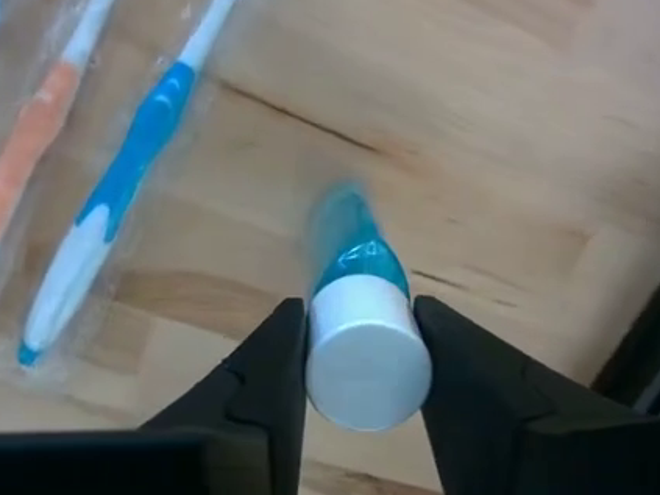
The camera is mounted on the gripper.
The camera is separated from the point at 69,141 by one hundred fifty-six millimetres.
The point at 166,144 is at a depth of one hundred sixty millimetres.
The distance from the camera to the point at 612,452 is forty-seven millimetres.
